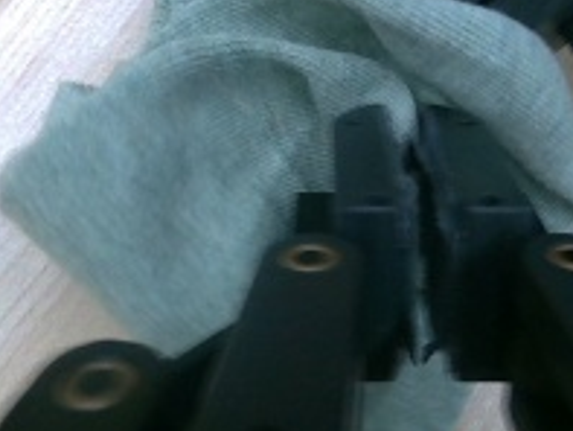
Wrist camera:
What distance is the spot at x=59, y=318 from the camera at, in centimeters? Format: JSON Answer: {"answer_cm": 12.0}
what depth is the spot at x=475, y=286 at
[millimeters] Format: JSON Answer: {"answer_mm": 74}
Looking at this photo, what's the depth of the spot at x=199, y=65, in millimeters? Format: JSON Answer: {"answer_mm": 92}
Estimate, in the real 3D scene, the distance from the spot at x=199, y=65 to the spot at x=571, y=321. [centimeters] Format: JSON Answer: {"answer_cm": 6.1}
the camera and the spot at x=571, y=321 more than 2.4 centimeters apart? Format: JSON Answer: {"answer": true}
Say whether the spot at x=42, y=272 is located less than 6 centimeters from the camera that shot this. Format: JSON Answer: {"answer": false}
